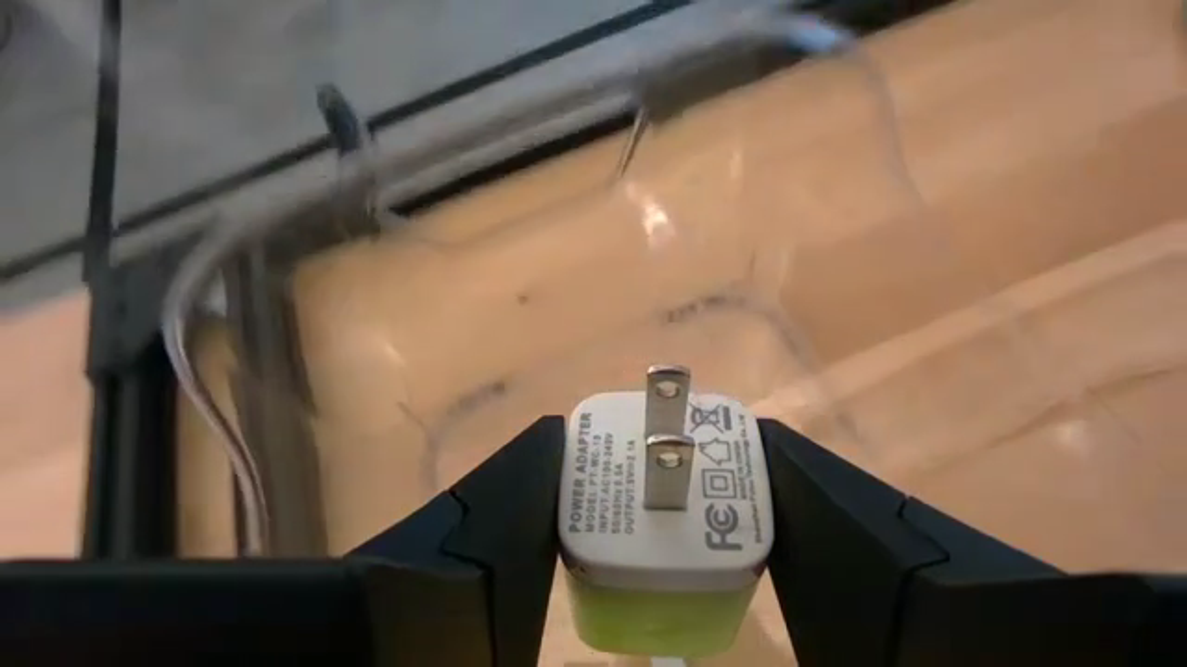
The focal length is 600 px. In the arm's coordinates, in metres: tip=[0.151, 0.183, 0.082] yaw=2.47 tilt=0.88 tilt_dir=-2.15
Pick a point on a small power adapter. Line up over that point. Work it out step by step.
Small power adapter: pixel (659, 504)
Going straight down, the gripper lands at: (654, 444)
Error right in the picture ≈ 0.000 m
Error up in the picture ≈ -0.015 m
Picture right, in the arm's axes = (cos(yaw), sin(yaw)) = (cos(2.47), sin(2.47)) = (-0.783, 0.622)
Picture up, in the arm's axes = (-sin(yaw), cos(yaw)) = (-0.622, -0.783)
Move = error right × picture right + error up × picture up = 0.000 × (-0.783, 0.622) + (-0.015) × (-0.622, -0.783) = (0.009, 0.012) m
New position = tip + move = (0.151, 0.183) + (0.009, 0.012) = (0.160, 0.195) m
Distance to move = √(0.009² + 0.012²) = 0.015 m
Already lined up (within 0.02 m)? 0.015 < 0.02, so yes
